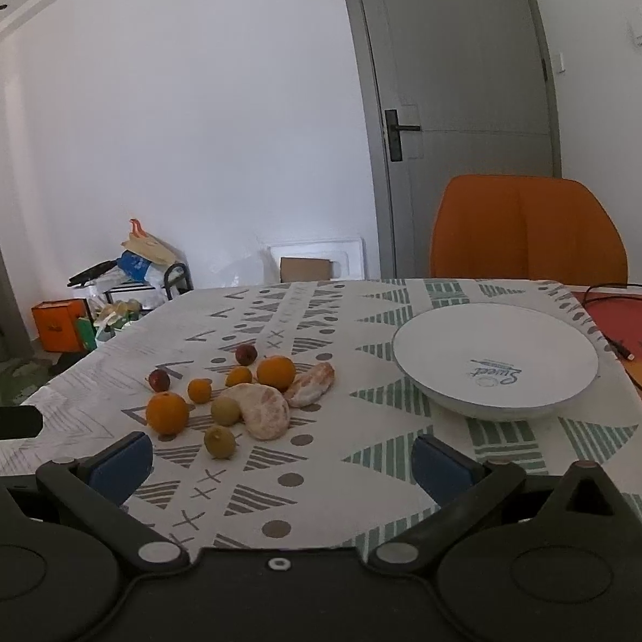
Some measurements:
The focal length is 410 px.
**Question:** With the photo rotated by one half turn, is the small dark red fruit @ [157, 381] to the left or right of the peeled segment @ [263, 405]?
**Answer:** right

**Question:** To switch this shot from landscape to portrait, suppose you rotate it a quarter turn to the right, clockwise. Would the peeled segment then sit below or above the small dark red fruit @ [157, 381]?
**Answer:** below

